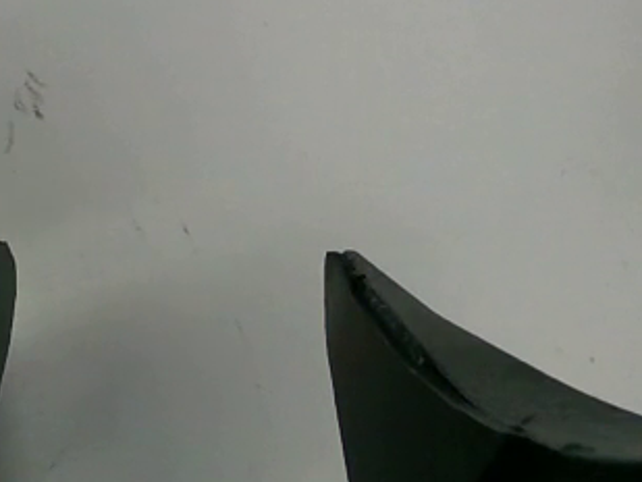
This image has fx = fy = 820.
In camera coordinates, the spot at (188, 192) has a depth of 41.5 cm.
Relative to the camera, the spot at (634, 167) sits at a depth of 53.8 cm.
The camera is separated from the spot at (316, 424) by 42.7 cm.
In this image, the depth of the spot at (503, 7) is roughly 51.6 cm.
As for the spot at (208, 75) and the spot at (456, 406), the farther away is the spot at (208, 75).
The spot at (131, 323) is at a depth of 39.5 cm.
